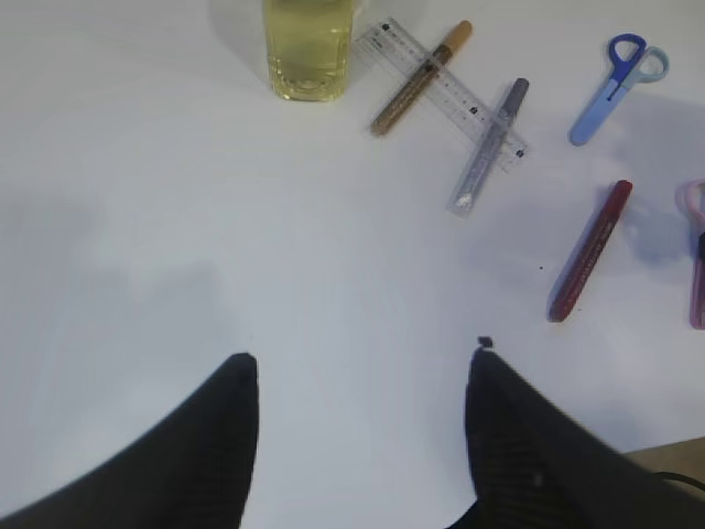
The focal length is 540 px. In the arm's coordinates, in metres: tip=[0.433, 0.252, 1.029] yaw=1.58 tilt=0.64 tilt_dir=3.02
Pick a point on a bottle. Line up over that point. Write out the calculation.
Bottle: pixel (306, 30)
Going straight down, the gripper lands at: (321, 393)
Offset right in the picture: about -0.018 m
Offset up in the picture: about 0.228 m
Picture right, in the arm's axes = (cos(yaw), sin(yaw)) = (cos(1.58), sin(1.58)) = (-0.009, 1.000)
Picture up, in the arm's axes = (-sin(yaw), cos(yaw)) = (-1.000, -0.009)
Move = offset right * picture right + offset up * picture up = -0.018 * (-0.009, 1.000) + 0.228 * (-1.000, -0.009) = (-0.228, -0.020) m
New position = tip + move = (0.433, 0.252) + (-0.228, -0.020) = (0.205, 0.232) m
Distance to move = sqrt((-0.228)^2 + (-0.020)^2) = 0.229 m
Lined up already (within 0.02 m)? 0.229 >= 0.02, so no
